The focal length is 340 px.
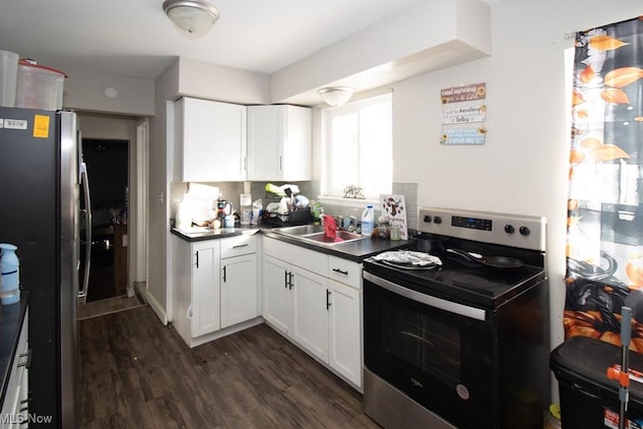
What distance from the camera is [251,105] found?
10.9ft

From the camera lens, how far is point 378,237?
8.38ft

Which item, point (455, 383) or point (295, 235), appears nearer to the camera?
point (455, 383)

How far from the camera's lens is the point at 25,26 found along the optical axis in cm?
223

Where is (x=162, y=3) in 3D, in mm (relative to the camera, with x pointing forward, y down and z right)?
(1940, -1188, -899)

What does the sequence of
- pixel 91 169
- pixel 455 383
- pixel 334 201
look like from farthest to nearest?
pixel 91 169, pixel 334 201, pixel 455 383

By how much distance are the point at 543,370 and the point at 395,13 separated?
6.87 feet

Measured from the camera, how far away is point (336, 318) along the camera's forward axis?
226cm

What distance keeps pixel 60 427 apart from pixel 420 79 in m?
2.86

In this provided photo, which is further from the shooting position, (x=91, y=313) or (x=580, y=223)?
(x=91, y=313)

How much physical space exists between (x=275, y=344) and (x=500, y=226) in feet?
6.32

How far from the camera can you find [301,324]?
261 centimetres

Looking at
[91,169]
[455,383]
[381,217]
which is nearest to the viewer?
[455,383]

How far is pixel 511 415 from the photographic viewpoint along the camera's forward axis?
1.48 metres

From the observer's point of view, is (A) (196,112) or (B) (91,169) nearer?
(A) (196,112)

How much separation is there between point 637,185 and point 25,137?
2726 millimetres

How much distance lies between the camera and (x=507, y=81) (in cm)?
195

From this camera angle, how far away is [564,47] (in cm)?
174

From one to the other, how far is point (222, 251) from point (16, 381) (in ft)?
5.75

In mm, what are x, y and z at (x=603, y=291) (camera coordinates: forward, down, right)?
(1588, 353, 1298)

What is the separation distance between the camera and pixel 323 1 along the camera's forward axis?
1.93m

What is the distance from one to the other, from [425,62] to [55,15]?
2.27 meters

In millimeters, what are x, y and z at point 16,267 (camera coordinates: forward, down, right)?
(1370, 212, -1213)
